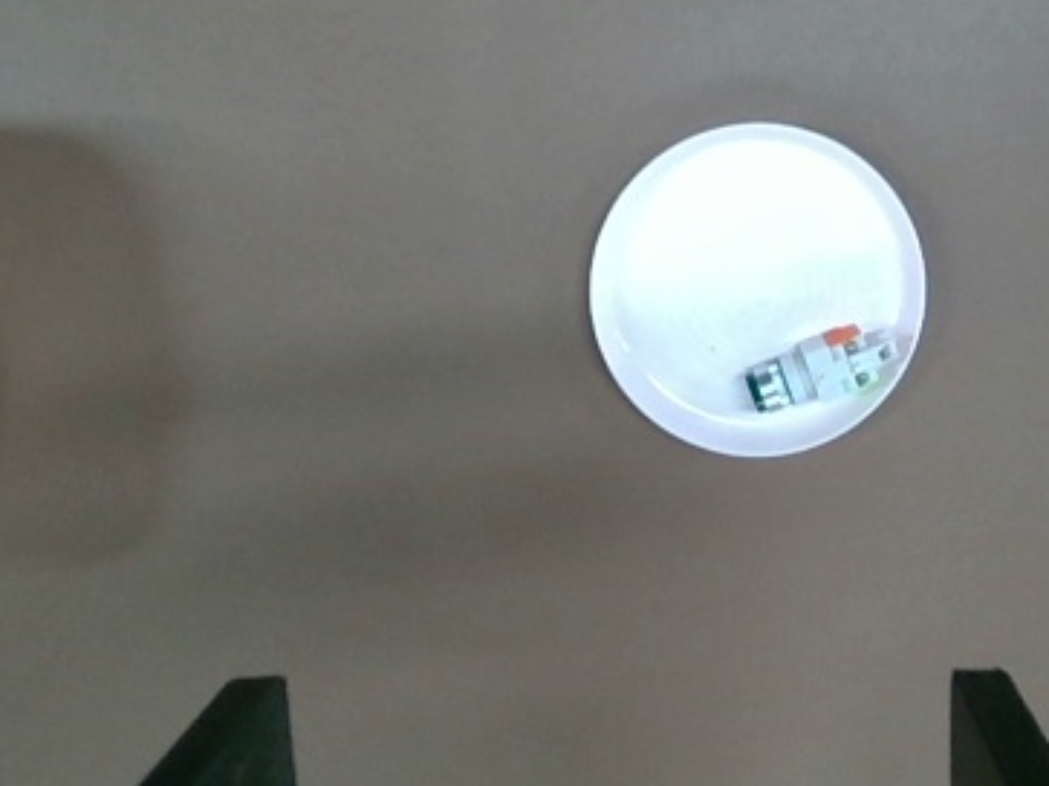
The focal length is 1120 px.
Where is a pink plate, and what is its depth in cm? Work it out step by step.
Pixel: (761, 273)
Opposite edges: (607, 366), (909, 215)
Size in the image = sqrt((909 - 607)^2 + (366 - 215)^2) = 338 px
Actual size: about 18.8 cm
Distance = focal length * actual size / size in the image = 1120 * 18.8 / 338 = 62.3 cm
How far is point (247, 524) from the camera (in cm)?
65.5
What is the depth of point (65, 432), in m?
0.649
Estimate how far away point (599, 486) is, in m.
0.650
